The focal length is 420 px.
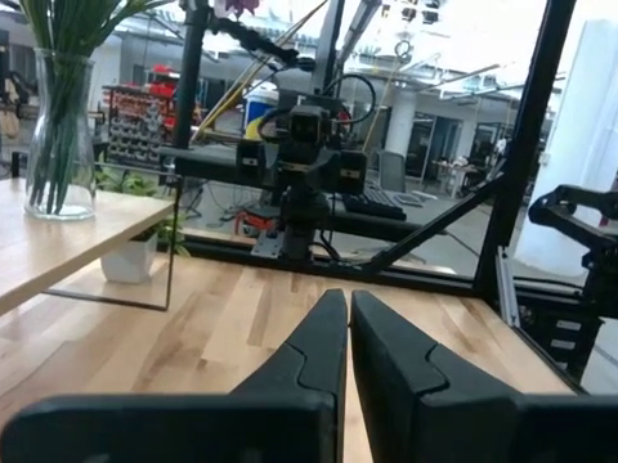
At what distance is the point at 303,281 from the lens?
0.812 m

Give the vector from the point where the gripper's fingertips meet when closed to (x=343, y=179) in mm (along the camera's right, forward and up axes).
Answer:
(37, 479, 93)

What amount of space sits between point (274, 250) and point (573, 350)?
682 mm

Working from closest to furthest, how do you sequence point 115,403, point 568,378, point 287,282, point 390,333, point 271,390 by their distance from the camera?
point 115,403
point 271,390
point 390,333
point 568,378
point 287,282

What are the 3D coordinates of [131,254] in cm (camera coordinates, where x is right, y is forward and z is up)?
(-27.9, 65.8, -3.6)

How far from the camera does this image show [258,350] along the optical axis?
0.525m

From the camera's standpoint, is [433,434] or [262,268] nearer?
[433,434]

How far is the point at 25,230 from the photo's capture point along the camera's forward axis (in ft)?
1.280

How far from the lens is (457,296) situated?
0.884m

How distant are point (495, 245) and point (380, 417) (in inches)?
34.32

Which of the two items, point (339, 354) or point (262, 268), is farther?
point (262, 268)

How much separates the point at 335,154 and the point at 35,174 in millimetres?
360

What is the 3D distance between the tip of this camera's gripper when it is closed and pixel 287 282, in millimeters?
685

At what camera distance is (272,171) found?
615mm

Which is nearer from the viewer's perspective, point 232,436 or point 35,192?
point 232,436

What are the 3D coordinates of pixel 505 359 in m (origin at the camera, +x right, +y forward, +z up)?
(0.301, 0.632, -0.197)

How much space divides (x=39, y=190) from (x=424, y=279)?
72.7cm

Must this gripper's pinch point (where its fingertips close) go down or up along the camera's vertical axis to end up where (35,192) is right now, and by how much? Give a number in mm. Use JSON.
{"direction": "up", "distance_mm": 63}

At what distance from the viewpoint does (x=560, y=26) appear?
0.626 m

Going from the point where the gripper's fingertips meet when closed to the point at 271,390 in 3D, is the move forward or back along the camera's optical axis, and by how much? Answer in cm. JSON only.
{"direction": "back", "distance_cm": 5.1}

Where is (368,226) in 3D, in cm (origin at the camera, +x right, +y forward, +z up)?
(18.3, 127.3, 1.3)

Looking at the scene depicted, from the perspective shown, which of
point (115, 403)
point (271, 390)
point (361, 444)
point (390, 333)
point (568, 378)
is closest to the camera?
point (115, 403)

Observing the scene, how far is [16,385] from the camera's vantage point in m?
0.390

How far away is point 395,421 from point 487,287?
912mm

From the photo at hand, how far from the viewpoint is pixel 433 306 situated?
800 millimetres

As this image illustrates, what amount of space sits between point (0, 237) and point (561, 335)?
99.5cm

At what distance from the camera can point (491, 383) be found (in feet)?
0.198
